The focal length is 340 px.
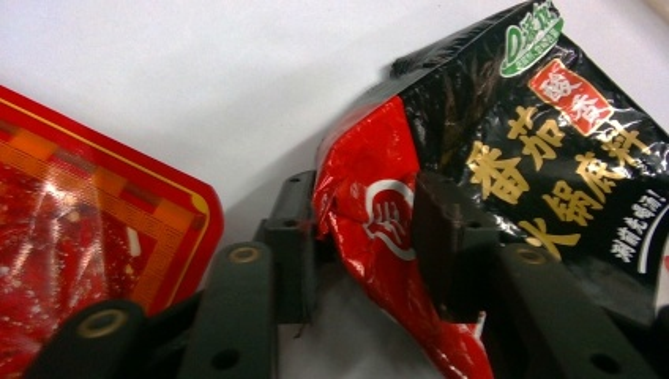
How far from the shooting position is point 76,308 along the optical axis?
7.6 centimetres

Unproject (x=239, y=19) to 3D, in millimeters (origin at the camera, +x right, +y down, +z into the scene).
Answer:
(-37, -66, 133)

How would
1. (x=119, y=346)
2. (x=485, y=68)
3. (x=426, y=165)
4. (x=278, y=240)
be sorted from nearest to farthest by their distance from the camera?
1. (x=119, y=346)
2. (x=278, y=240)
3. (x=426, y=165)
4. (x=485, y=68)

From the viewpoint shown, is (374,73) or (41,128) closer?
(41,128)

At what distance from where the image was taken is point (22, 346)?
0.073 meters

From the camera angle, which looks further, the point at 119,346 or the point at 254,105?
the point at 254,105

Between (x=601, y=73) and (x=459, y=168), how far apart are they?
8.8 centimetres

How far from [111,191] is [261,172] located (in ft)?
0.144

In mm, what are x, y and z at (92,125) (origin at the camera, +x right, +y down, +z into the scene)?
(-75, -20, 105)

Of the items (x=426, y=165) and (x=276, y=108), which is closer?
(x=426, y=165)

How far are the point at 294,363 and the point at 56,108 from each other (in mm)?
105

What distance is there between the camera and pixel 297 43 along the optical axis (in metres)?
0.136

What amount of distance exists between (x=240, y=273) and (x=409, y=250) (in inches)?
1.68

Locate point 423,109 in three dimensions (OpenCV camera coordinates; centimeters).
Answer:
(2.4, -2.2, 9.4)

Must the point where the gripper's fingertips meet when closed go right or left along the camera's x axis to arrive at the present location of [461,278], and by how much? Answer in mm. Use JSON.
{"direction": "right", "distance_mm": 17}

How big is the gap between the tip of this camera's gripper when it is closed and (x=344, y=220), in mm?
37

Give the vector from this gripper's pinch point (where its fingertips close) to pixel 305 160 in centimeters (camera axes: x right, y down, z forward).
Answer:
(-2.0, -1.8, 0.5)

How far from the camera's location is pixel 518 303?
0.057 metres

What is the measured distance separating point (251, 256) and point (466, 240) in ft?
0.141

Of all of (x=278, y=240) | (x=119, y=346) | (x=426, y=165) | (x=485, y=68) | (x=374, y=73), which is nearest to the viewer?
(x=119, y=346)

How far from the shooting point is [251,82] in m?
0.124

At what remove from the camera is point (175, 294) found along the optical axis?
7.5cm

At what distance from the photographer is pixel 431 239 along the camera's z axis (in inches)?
3.08

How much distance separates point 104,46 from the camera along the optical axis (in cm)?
11.5

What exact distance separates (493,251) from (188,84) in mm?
108

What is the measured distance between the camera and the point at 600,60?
0.607 feet

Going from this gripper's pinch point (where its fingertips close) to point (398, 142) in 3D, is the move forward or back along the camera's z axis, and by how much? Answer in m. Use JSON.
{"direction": "back", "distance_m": 0.024}
